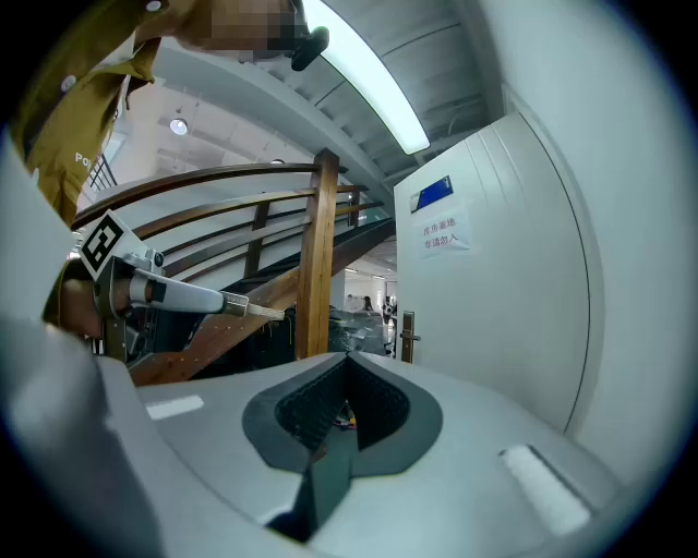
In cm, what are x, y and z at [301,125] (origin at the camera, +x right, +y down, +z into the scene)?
(-32.3, -100.2, 85.6)

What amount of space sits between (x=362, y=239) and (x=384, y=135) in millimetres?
942

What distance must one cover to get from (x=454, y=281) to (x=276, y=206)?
90.43 inches

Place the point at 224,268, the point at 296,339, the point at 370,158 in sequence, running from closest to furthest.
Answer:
the point at 296,339 < the point at 370,158 < the point at 224,268

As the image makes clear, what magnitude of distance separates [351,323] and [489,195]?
4.210ft

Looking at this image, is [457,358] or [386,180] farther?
[386,180]

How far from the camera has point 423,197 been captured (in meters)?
0.825

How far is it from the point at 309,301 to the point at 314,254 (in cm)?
27.3

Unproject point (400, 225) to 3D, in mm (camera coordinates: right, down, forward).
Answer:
(319, -312, 979)

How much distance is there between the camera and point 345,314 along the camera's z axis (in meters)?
1.504

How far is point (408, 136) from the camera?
2.720 feet

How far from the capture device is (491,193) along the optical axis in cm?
50.8

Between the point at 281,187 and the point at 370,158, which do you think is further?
the point at 281,187

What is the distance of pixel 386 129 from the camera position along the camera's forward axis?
1048mm

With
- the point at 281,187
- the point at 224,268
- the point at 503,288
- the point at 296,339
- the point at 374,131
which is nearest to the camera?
the point at 503,288

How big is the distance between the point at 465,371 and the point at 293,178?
118.59 inches

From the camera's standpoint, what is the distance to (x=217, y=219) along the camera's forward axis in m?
1.630

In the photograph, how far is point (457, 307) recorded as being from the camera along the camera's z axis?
2.086ft

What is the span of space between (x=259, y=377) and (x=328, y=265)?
973 mm

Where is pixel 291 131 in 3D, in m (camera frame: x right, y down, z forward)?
(-0.401, -0.995, 0.889)

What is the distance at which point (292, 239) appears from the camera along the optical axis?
2391mm

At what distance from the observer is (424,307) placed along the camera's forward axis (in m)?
0.788

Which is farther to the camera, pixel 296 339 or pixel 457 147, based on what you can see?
pixel 296 339
